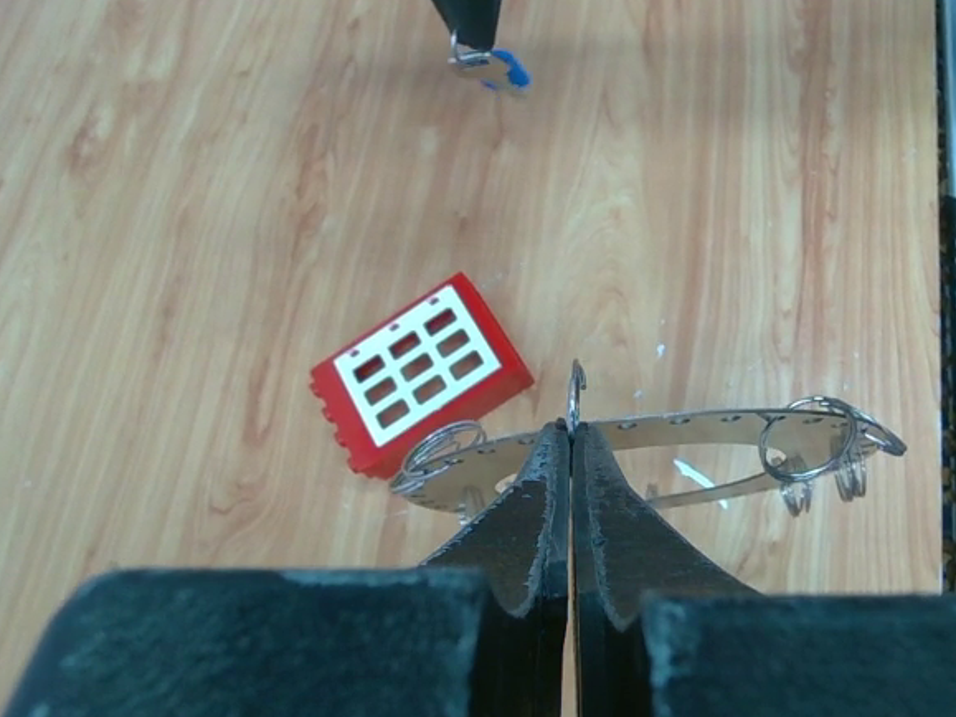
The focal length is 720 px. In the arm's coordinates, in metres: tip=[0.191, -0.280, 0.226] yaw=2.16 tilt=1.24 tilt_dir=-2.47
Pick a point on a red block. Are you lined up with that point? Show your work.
Red block: pixel (433, 369)
Going straight down, the gripper lands at: (669, 537)
Gap right in the picture ≈ -0.111 m
Gap up in the picture ≈ 0.079 m
Picture right, in the arm's axes = (cos(yaw), sin(yaw)) = (cos(2.16), sin(2.16)) = (-0.556, 0.831)
Picture up, in the arm's axes = (-sin(yaw), cos(yaw)) = (-0.831, -0.556)
Move = gap right × picture right + gap up × picture up = -0.111 × (-0.556, 0.831) + 0.079 × (-0.831, -0.556) = (-0.004, -0.136) m
Goal = tip + move = (0.191, -0.280) + (-0.004, -0.136) = (0.187, -0.416) m
Length of the move = √((-0.004)² + (-0.136)²) = 0.136 m
Lined up (within 0.02 m)? 0.136 ≥ 0.02, so no
